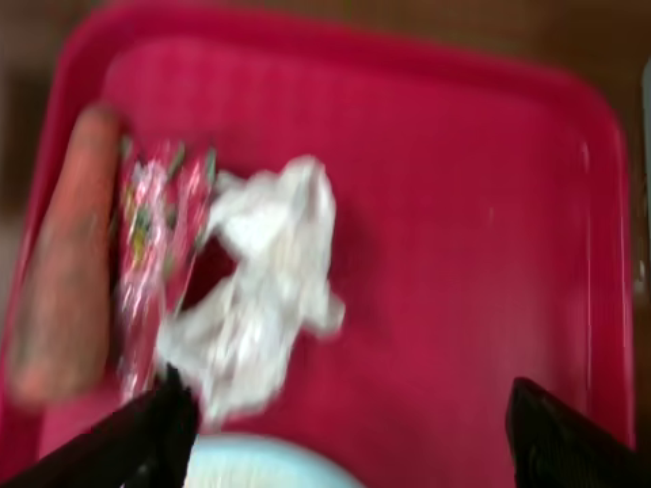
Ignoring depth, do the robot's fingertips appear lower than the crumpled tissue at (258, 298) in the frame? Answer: yes
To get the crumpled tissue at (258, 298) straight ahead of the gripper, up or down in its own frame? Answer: down
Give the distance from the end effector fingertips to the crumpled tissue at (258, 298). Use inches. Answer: 3.7 in
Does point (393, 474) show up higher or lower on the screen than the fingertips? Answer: lower
